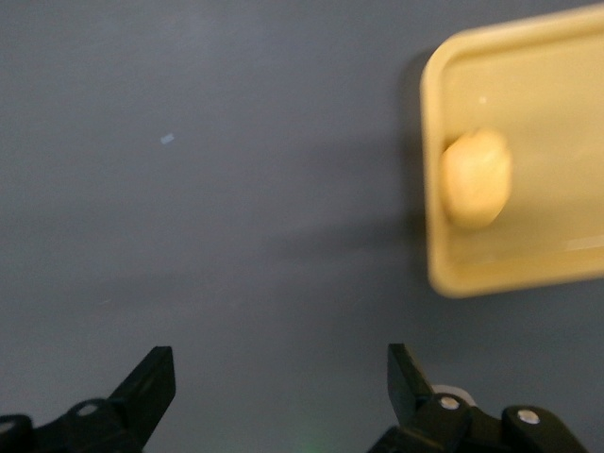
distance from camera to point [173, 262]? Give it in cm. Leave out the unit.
42.1
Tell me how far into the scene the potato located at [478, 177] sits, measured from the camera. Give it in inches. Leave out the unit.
13.1
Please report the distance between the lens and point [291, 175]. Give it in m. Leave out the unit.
0.384
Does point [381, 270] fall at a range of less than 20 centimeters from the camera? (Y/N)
N
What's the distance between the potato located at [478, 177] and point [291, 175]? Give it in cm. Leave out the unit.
18.1
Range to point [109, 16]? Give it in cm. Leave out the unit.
32.6
